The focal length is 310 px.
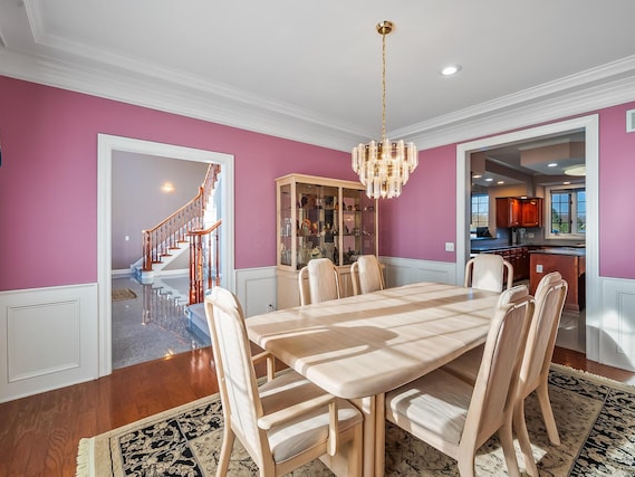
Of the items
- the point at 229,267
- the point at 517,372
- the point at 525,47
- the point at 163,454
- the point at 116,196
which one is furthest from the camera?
the point at 116,196

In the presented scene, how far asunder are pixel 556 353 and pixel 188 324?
4.32 metres

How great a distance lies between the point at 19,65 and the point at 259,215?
2.29 m

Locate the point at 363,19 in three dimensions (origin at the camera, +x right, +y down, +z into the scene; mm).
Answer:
(307, -1461, 2075)

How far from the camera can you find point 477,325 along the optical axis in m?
1.80

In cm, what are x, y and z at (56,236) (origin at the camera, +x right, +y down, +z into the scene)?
(-211, -2, 254)

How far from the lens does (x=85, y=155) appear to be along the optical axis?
265 cm

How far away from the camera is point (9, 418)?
2138mm

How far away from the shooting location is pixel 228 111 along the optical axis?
3.37 meters

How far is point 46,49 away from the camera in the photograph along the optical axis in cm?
231

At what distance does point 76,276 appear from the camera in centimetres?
263

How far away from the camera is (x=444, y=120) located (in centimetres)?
380

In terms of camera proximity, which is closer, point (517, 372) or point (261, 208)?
point (517, 372)

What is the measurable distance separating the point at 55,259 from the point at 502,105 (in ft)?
14.7

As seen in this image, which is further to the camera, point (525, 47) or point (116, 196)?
point (116, 196)

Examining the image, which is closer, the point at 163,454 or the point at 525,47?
the point at 163,454

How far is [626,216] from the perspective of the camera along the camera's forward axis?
281cm

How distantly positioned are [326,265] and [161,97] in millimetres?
2237

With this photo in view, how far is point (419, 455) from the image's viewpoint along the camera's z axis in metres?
1.74

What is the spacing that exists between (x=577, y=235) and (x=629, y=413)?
6776 mm

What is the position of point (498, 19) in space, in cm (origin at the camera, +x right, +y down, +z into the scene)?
(120, -146, 206)

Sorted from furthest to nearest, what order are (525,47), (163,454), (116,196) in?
(116,196)
(525,47)
(163,454)

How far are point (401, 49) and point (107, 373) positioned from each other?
366cm
